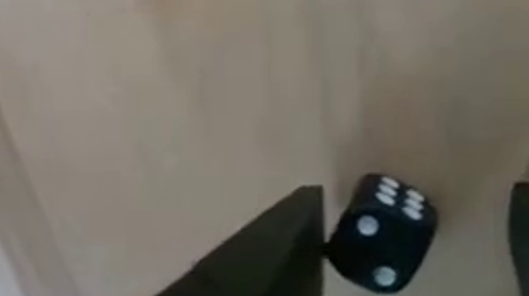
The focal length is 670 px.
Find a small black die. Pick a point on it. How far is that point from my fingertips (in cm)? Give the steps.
Where the fingertips would meet: at (423, 209), depth ≈ 11.0 cm
Small black die: at (381, 233), depth ≈ 9.5 cm
Forward = object depth - fingertip depth = 9.5 - 11.0 = -1.5 cm
Right of the fingertips ≈ -0.7 cm
Down from the fingertips ≈ 0.1 cm
Distance = √(forward² + right² + down²) = √((-1.5)² + (-0.7)² + 0.1²) = 1.7 cm
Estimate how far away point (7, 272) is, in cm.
11.6
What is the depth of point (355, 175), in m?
0.103
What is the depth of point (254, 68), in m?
0.101
